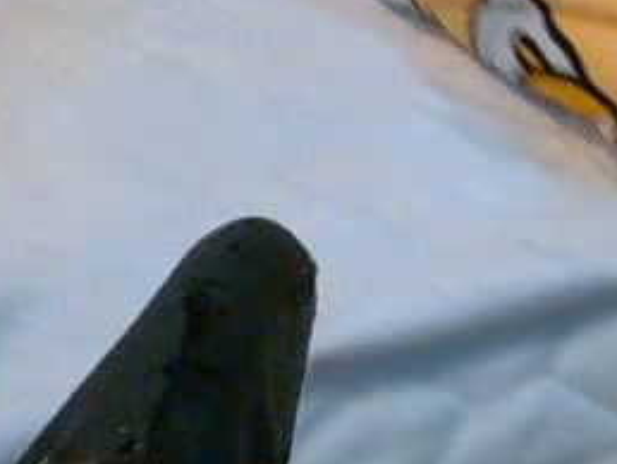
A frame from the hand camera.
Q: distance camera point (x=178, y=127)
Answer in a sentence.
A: The z-distance from the camera to point (x=178, y=127) is 20.4 inches.
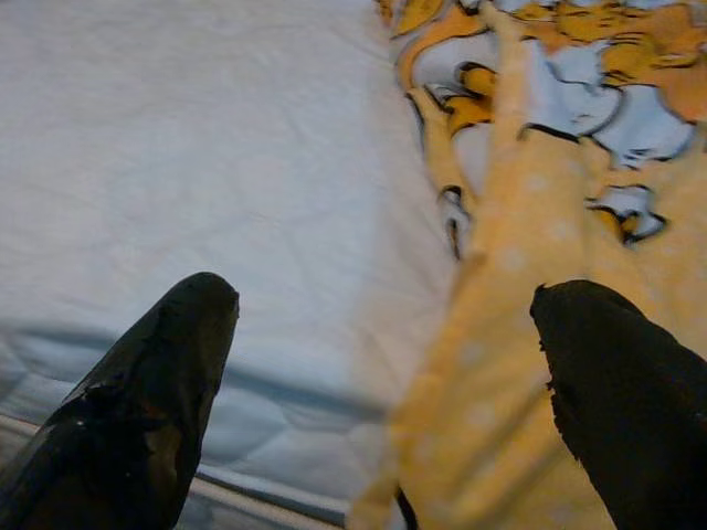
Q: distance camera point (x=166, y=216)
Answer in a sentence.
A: The z-distance from the camera to point (x=166, y=216) is 14.8 inches.
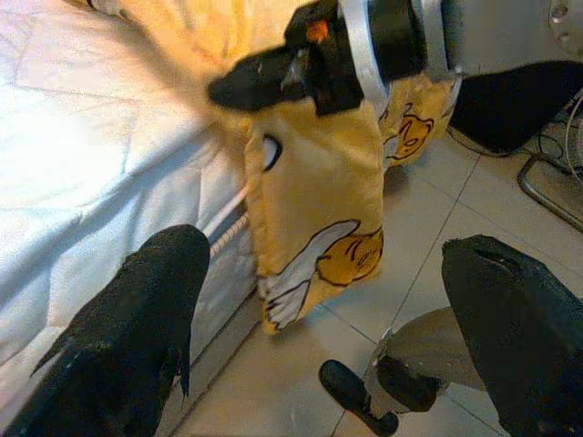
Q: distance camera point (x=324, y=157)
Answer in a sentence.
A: The z-distance from the camera to point (x=324, y=157) is 15.1 inches.
